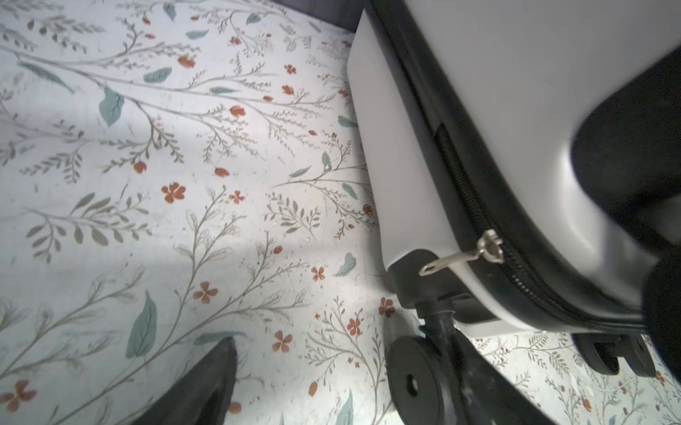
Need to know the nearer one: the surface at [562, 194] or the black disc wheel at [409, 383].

surface at [562, 194]

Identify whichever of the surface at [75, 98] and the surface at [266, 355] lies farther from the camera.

surface at [75, 98]

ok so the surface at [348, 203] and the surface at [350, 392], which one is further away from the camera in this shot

surface at [348, 203]

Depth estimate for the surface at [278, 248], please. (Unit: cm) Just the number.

20

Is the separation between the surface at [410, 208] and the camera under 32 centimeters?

Yes.

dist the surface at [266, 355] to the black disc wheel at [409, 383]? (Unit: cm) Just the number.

10

